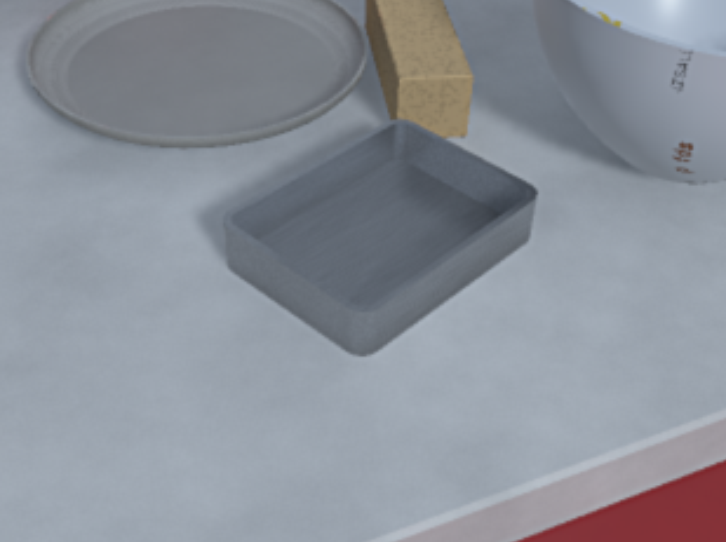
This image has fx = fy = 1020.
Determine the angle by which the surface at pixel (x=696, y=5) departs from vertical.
32°.
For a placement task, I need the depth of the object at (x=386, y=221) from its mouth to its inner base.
18 millimeters.
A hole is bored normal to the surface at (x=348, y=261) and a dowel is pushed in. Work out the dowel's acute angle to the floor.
90°.
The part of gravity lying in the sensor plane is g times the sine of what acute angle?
50°.
